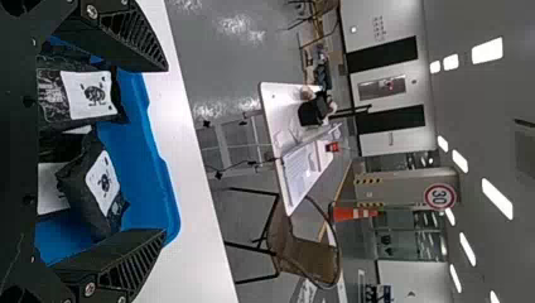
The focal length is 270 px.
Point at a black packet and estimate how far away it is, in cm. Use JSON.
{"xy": [87, 182], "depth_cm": 30.7}
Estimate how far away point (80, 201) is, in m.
0.30
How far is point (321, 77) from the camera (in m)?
5.28
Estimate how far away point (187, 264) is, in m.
0.53
